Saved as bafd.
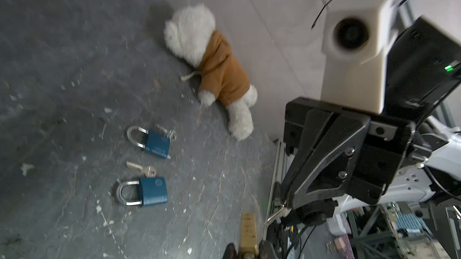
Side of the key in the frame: left.
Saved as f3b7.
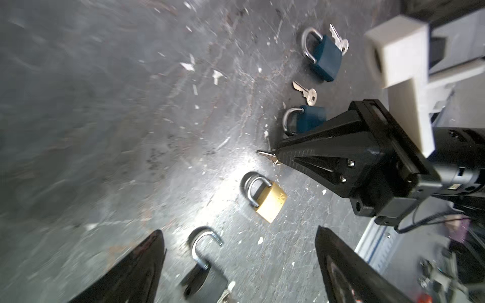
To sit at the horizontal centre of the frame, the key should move left.
